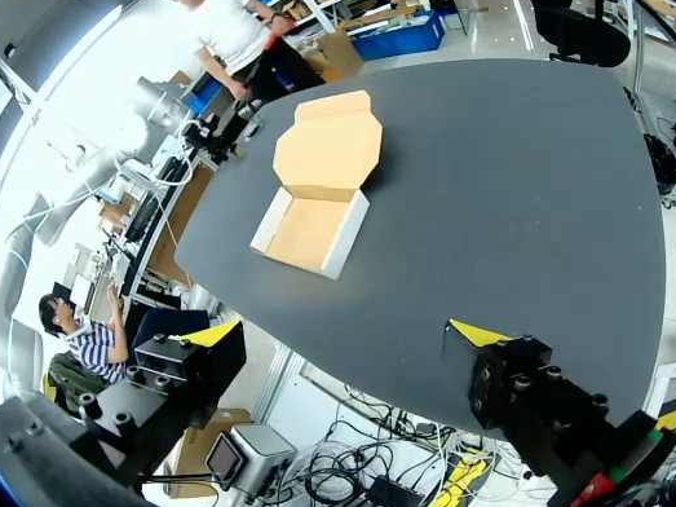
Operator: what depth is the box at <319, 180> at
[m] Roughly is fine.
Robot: Its depth is about 0.47 m.
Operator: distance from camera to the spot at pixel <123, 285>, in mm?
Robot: It's roughly 1153 mm from the lens.
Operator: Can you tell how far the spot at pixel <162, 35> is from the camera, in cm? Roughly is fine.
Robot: Looks like 210 cm.
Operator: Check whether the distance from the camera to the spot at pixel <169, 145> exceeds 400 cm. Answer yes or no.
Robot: No
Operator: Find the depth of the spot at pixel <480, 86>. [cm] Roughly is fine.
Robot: The depth is 42 cm.
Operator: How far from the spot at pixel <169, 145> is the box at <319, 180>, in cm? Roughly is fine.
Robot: About 260 cm.
